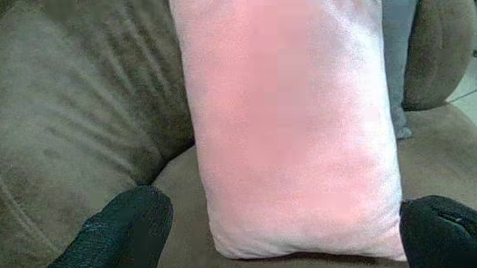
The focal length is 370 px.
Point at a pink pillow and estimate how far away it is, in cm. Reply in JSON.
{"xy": [281, 38], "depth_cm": 40.4}
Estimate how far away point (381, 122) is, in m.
0.434
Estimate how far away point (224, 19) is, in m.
0.416
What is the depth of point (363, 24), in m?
0.406
